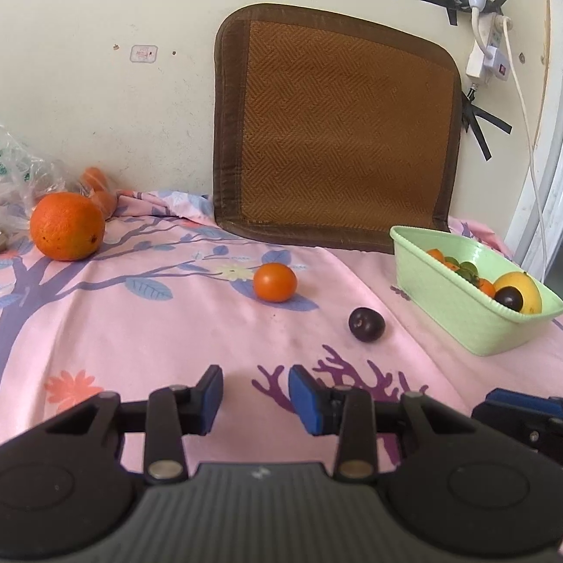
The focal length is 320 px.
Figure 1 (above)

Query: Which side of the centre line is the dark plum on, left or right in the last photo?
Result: right
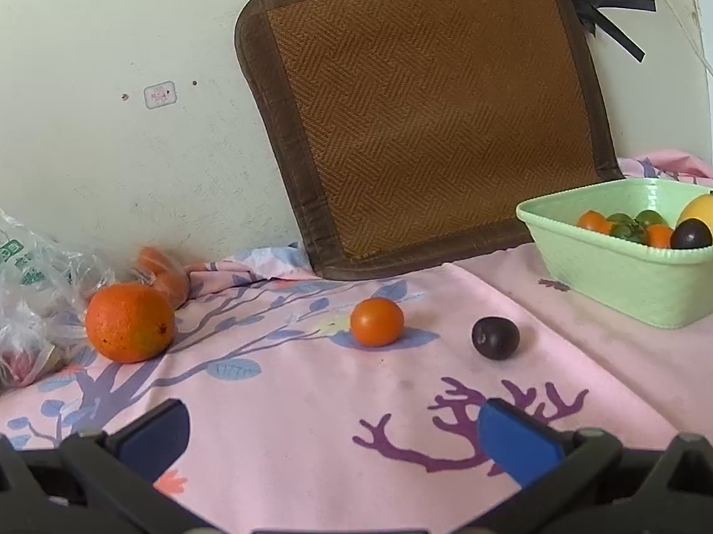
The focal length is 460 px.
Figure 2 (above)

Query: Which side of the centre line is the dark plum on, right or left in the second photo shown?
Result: right
